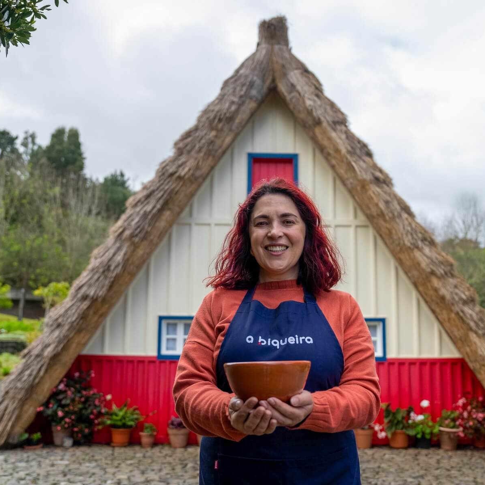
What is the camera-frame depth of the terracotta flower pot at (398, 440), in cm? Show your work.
Edges: (388, 439), (409, 439)
Real span across the view ≈ 22.8 cm
Span in the image = 409 - 388 = 21 px
Focal length ≈ 480 px
Depth = focal length * real span / span in the image = 480 * 22.8 / 21 = 521.1 cm
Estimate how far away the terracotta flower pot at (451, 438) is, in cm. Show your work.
Edges: (449, 428), (449, 450)
Real span across the view ≈ 25.1 cm
Span in the image = 450 - 428 = 22 px
Depth = focal length * real span / span in the image = 480 * 25.1 / 22 = 547.6 cm
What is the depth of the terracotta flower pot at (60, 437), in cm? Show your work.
Edges: (52, 438), (72, 438)
Real span across the view ≈ 21.6 cm
Span in the image = 72 - 52 = 20 px
Depth = focal length * real span / span in the image = 480 * 21.6 / 20 = 518.4 cm
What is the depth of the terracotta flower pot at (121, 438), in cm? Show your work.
Edges: (110, 435), (131, 435)
Real span across the view ≈ 22.3 cm
Span in the image = 131 - 110 = 21 px
Depth = focal length * real span / span in the image = 480 * 22.3 / 21 = 509.7 cm
